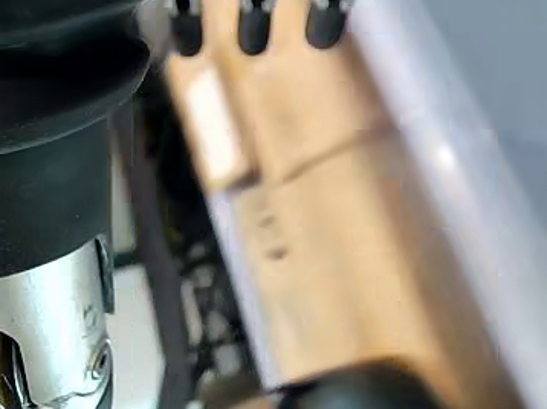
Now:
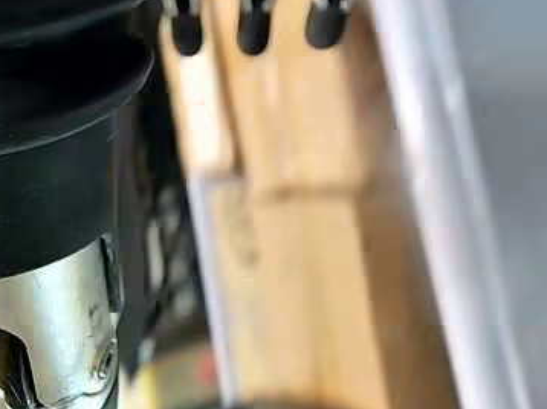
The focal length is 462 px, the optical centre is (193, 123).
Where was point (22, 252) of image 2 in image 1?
on the gripper
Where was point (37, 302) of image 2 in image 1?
on the gripper
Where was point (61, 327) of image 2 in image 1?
on the gripper
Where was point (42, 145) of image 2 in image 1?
on the gripper
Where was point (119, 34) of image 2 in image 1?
on the gripper
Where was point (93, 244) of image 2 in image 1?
on the gripper
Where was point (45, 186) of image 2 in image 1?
on the gripper
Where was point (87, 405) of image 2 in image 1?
on the gripper
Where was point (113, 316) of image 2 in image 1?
on the gripper
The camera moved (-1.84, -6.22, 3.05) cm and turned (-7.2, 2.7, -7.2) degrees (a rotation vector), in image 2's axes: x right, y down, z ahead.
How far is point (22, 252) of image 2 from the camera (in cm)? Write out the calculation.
Same point in image 1: it moves with the camera, so can't triangulate
Estimated depth ≈ 7.1 cm
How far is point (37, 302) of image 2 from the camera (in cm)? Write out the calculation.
Same point in image 1: it moves with the camera, so can't triangulate
Estimated depth ≈ 7.7 cm
